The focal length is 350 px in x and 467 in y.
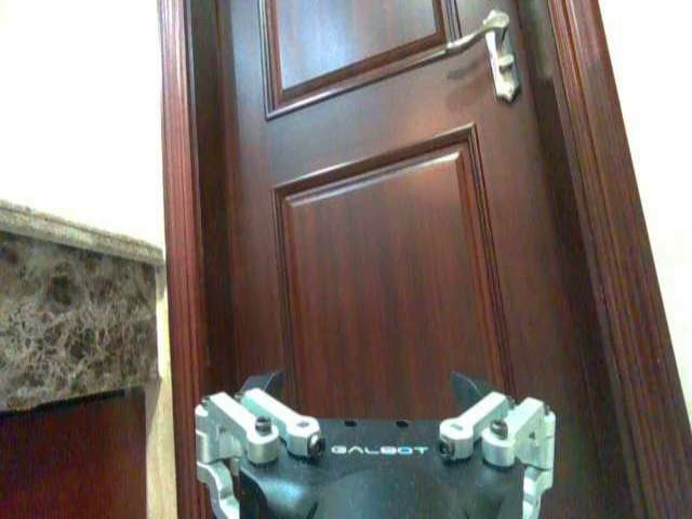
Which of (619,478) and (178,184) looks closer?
(619,478)

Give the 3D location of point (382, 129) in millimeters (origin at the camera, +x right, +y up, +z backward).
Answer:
(67, 215, -753)

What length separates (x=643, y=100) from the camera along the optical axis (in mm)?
541

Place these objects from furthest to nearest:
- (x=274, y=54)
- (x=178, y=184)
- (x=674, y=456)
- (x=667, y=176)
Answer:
(x=274, y=54) → (x=178, y=184) → (x=667, y=176) → (x=674, y=456)

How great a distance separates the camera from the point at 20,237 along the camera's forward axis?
19.28 inches

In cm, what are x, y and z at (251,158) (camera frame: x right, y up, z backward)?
(-23.4, 18.5, -82.8)

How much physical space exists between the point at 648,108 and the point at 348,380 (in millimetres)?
614

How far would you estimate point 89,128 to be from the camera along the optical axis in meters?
0.619

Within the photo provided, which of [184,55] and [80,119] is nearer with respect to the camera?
[80,119]

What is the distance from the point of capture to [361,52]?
30.97 inches

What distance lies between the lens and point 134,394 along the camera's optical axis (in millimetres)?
675

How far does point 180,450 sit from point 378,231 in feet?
1.653

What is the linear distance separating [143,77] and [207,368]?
0.498 meters

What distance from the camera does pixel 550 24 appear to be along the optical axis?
59.4 cm

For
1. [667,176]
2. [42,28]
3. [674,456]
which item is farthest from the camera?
[42,28]

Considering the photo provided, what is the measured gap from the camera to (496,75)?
2.279ft

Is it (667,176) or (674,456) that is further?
(667,176)

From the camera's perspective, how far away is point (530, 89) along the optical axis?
672 millimetres

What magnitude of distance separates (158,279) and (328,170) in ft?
1.286

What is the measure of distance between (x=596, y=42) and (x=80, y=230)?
0.843m

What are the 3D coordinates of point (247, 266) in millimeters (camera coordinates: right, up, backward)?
(-236, -6, -801)

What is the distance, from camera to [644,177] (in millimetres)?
530

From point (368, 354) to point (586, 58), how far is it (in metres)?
0.538
